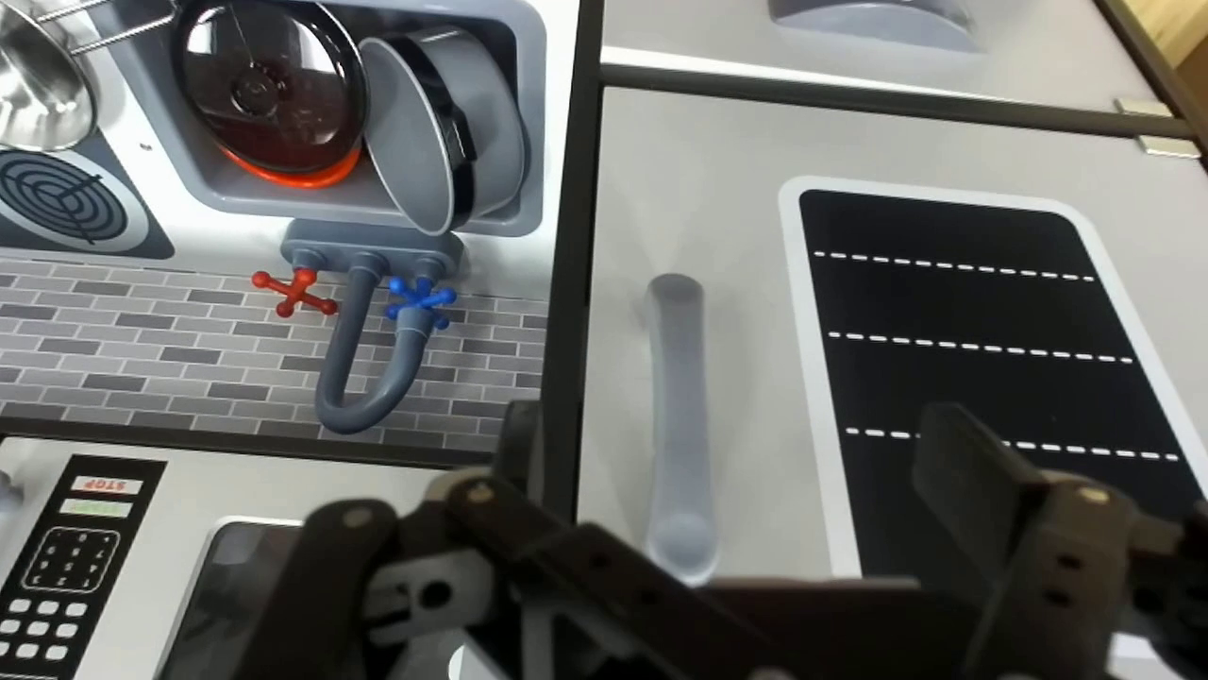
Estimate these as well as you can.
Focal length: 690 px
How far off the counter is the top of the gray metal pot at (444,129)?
2.0 in

